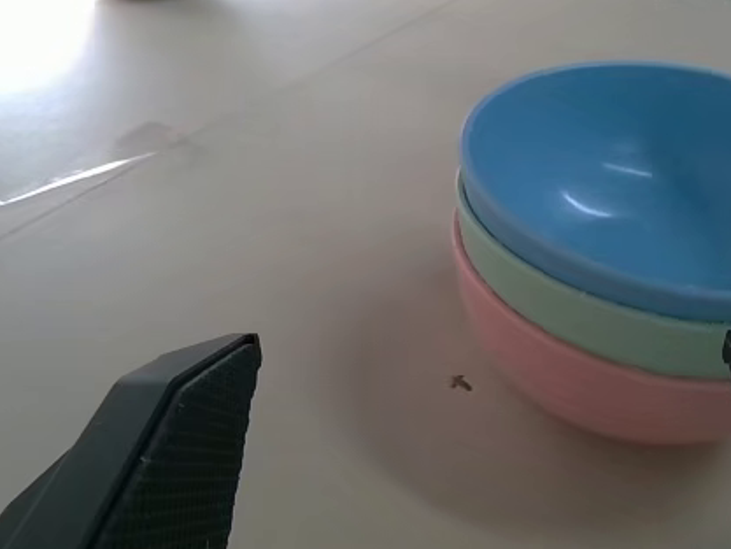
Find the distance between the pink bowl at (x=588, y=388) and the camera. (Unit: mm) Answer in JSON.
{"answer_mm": 184}
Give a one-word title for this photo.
Bowls
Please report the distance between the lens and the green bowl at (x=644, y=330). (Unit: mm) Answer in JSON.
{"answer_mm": 165}
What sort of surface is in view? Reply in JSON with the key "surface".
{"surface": "smooth, pale, slightly shiny surface with a thin seam"}
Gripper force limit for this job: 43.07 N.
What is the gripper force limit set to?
The gripper force limit is set to 43.07 N.
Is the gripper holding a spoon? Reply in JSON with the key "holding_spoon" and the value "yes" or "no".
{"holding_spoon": "no"}
